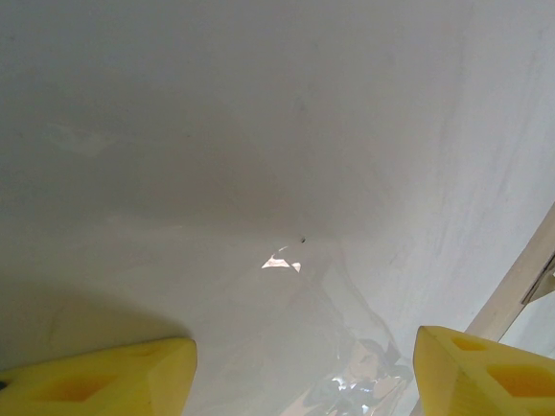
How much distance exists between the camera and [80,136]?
0.06 meters

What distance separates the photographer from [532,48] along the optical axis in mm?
106

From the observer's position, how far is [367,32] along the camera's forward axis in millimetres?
75

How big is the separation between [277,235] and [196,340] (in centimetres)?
3.3

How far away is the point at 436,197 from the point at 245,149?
73 millimetres

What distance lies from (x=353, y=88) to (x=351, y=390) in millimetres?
128

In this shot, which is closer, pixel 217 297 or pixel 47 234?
pixel 47 234

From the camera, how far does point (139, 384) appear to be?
2.69 inches

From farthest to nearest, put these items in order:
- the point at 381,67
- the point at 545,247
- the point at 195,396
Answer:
the point at 545,247, the point at 195,396, the point at 381,67

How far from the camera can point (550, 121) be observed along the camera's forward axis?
0.13 m

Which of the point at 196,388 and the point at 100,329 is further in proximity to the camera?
the point at 196,388

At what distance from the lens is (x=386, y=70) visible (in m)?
0.08

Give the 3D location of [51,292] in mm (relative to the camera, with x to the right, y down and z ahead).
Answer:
(-40, 15, 67)

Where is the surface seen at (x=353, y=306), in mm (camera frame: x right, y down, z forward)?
(25, 33, 124)

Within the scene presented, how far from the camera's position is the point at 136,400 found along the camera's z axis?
0.07m

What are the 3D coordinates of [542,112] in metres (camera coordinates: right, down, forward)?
(0.093, -0.034, 0.127)

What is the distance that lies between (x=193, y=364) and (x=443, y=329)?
61mm

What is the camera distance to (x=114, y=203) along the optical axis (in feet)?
0.21

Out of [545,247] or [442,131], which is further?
[545,247]

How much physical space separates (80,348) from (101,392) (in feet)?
0.06

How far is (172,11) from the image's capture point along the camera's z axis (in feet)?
0.18

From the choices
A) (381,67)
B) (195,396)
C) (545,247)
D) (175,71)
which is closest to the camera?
(175,71)
